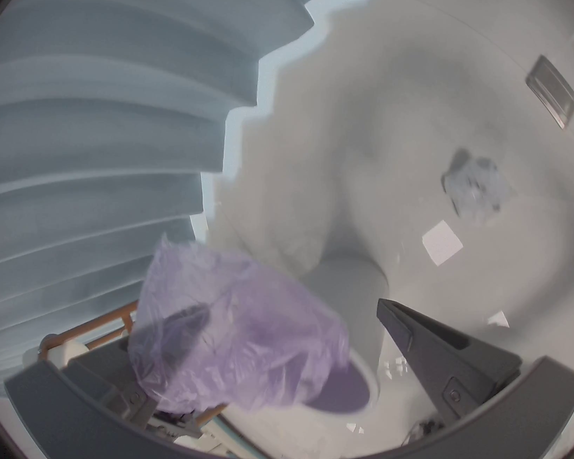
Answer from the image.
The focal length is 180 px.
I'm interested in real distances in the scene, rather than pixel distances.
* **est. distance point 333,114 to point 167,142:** 37.0 cm
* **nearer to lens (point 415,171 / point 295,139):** point 415,171
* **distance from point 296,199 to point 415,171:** 25.3 cm
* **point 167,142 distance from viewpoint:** 34.5 cm
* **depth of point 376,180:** 30.3 cm
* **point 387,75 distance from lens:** 23.0 cm
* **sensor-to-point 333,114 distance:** 31.2 cm
